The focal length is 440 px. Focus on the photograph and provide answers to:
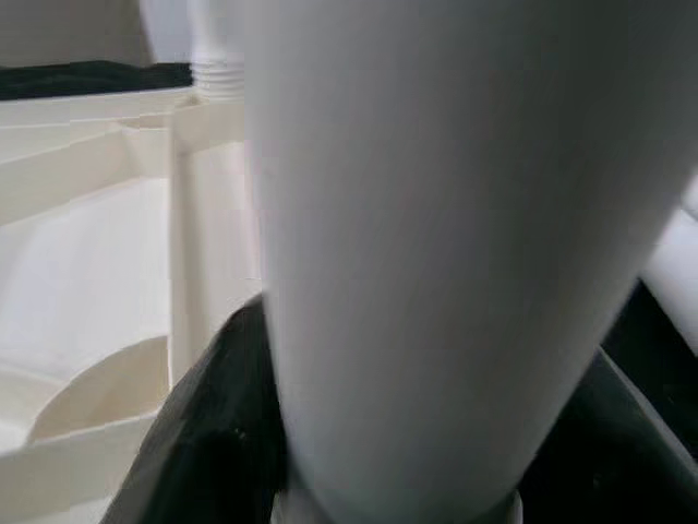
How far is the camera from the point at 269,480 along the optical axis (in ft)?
0.198

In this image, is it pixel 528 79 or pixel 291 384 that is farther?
pixel 291 384

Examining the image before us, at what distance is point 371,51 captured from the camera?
0.040 metres

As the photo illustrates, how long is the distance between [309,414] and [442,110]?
4.0cm

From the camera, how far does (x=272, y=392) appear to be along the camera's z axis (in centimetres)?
6.1

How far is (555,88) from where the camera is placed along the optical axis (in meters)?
0.038

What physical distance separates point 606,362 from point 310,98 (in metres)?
0.055

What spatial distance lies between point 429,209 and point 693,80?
0.026m

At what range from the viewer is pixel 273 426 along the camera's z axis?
0.060 metres

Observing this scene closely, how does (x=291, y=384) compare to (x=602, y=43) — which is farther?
(x=291, y=384)

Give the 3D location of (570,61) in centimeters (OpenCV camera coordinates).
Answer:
(1.9, -1.6, 3.7)

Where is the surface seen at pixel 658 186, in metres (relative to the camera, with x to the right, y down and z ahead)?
(0.033, -0.007, 0.046)

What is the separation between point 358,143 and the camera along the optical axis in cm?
4.4

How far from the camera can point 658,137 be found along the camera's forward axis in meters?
0.042

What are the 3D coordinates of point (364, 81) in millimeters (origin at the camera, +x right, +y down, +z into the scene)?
(2, -16, 41)

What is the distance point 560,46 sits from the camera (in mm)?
37

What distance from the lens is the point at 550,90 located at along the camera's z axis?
38 millimetres

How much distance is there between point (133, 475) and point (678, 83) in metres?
0.075
